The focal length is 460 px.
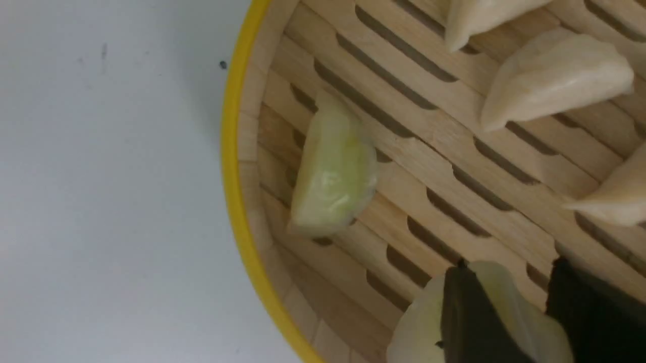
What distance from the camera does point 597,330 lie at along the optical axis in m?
0.086

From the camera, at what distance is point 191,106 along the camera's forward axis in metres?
0.238

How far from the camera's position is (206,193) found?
0.237 metres

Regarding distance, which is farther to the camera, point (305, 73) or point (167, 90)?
point (167, 90)

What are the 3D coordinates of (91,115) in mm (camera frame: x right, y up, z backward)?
(-128, 39, -244)

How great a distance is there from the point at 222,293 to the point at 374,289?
8.4cm

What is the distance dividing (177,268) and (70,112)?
10.1 centimetres

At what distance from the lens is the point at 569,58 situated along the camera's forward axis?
179 millimetres

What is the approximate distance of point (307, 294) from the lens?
200 mm

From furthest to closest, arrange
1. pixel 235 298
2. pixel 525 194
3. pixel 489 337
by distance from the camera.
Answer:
pixel 235 298, pixel 525 194, pixel 489 337

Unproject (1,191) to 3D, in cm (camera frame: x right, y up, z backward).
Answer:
(-17.9, -0.1, -24.9)

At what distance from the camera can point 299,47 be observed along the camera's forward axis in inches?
7.84

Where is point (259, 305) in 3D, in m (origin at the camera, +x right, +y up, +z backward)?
(-0.037, -0.059, -0.234)

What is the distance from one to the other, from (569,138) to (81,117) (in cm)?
23.7

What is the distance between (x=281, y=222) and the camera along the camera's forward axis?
0.654 feet

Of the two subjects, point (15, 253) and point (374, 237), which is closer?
point (374, 237)

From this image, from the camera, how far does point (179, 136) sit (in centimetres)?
23.9

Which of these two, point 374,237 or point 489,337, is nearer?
point 489,337

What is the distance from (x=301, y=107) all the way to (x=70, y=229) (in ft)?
0.473

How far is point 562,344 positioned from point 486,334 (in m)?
0.028

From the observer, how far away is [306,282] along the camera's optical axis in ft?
0.658

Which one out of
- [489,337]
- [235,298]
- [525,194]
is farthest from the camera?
[235,298]

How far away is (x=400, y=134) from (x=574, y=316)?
117mm
